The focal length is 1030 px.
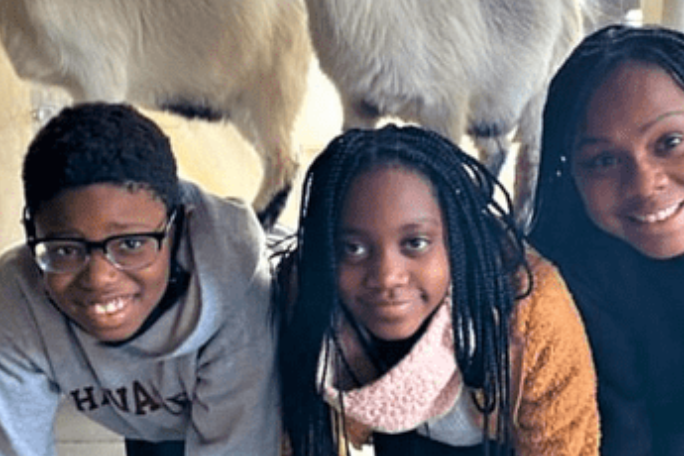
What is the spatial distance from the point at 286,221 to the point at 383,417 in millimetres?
559

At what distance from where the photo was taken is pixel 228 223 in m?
1.02

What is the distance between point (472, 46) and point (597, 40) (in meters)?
0.26

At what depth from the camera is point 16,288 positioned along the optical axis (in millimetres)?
1026

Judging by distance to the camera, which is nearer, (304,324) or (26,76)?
(304,324)

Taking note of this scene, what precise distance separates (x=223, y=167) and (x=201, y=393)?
0.70 meters

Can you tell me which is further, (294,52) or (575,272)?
(294,52)

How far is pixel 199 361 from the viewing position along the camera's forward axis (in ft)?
3.30

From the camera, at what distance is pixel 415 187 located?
92 cm

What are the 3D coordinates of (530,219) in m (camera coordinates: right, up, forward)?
(0.20, 0.01, 1.11)

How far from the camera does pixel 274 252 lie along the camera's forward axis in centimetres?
117

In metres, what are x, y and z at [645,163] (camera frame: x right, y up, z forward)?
(0.28, 0.06, 0.93)

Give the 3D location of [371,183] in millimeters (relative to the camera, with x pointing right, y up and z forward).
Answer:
(26, 39, 910)

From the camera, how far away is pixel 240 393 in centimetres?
100

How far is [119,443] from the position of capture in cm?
171

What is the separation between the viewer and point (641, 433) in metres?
1.03

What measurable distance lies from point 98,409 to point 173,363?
154 mm

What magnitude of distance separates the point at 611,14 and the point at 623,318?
648 millimetres

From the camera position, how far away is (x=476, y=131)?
1.25 m

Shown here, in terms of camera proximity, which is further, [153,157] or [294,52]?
[294,52]

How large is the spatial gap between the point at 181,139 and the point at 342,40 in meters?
0.50
